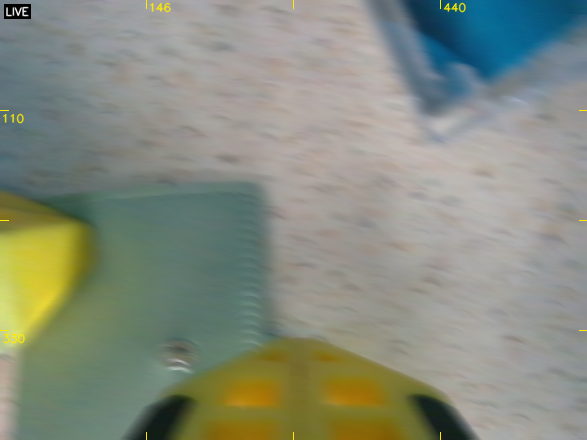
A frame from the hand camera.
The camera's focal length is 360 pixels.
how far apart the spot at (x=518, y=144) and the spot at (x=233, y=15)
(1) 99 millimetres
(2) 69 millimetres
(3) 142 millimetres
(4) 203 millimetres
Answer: 1
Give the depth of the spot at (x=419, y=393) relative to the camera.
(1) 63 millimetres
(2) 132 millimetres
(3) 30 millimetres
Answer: 1
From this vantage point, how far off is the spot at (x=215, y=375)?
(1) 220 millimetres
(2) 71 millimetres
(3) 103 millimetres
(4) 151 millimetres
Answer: 2
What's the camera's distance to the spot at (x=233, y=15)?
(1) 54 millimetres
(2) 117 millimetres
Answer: 2
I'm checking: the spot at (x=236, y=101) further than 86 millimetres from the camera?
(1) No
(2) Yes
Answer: 2
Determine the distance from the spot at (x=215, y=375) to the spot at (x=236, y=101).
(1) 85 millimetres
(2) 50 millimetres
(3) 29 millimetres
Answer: 1
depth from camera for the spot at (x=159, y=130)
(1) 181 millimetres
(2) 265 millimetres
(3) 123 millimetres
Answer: 3
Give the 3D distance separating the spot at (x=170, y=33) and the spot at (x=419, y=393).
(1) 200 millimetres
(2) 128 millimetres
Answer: 2
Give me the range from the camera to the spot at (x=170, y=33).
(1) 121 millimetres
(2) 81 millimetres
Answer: 1
